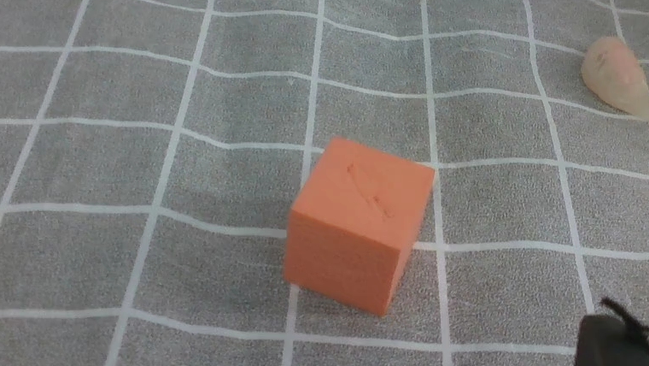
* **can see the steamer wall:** Nope
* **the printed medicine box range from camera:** No printed medicine box in view
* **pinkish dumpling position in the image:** (618,79)
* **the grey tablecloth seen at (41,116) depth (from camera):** 11 inches
